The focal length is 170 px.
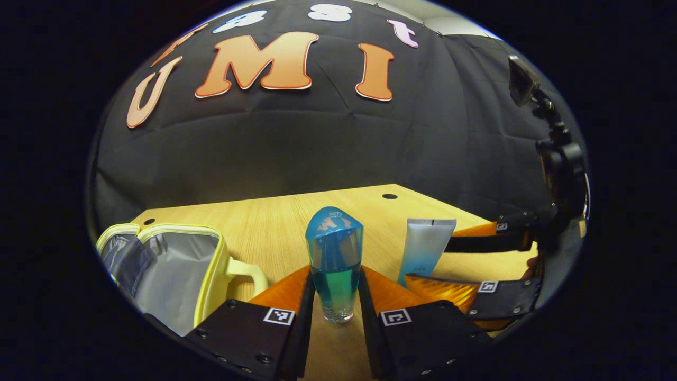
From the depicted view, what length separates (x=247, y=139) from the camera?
448 mm

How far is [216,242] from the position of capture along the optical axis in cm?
21.8

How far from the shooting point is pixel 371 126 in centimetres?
57.1

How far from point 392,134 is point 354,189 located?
0.926 feet

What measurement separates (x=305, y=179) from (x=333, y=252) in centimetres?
51.5

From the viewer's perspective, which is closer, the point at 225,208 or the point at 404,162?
the point at 225,208

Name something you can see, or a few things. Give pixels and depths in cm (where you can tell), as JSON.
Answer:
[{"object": "blue bottle", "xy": [333, 259], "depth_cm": 10.0}, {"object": "unzipped suitcase", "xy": [174, 270]}]

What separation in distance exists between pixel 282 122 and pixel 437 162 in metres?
0.587

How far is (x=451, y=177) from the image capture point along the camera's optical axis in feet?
1.926

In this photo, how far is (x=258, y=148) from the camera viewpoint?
47.7 centimetres

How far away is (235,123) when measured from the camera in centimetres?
40.7

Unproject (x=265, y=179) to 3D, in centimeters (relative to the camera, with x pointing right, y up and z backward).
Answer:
(-24.7, 5.5, -53.0)

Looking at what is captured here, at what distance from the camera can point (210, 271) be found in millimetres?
134

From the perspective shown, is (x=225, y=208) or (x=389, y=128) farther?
(x=389, y=128)

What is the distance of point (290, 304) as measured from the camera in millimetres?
77

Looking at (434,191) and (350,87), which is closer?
(350,87)

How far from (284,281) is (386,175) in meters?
0.665

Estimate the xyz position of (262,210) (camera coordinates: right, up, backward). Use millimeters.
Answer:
(-213, -52, -438)
